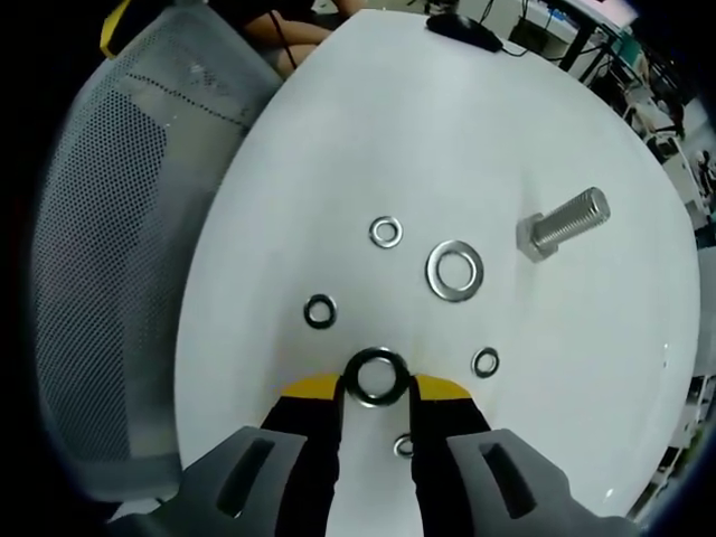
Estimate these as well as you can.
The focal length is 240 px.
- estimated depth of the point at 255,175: 0.15m.
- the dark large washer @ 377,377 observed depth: 0.12m.
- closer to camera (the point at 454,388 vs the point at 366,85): The point at 454,388.
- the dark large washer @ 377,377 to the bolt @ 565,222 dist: 0.13m.
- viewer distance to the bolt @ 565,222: 0.09m.
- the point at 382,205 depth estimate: 0.14m.
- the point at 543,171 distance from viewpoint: 0.14m.
